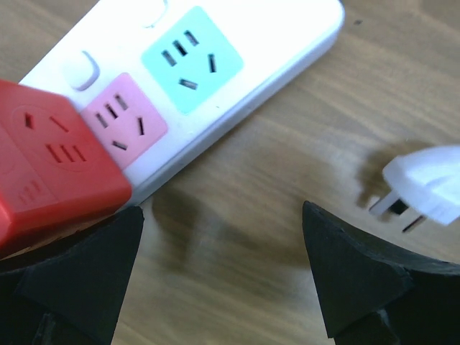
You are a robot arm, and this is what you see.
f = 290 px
The white plug at x=422, y=179 is where the red cube adaptor at x=61, y=180 has to end up. Which way does it move, left or right? -> right
Imagine someone sliding the long white power strip at x=159, y=75 over to the red cube adaptor at x=61, y=180. Right or left, in the image? -> left
In the photo, compared with the long white power strip at x=159, y=75, is the white plug at x=422, y=179 down or up? -> down
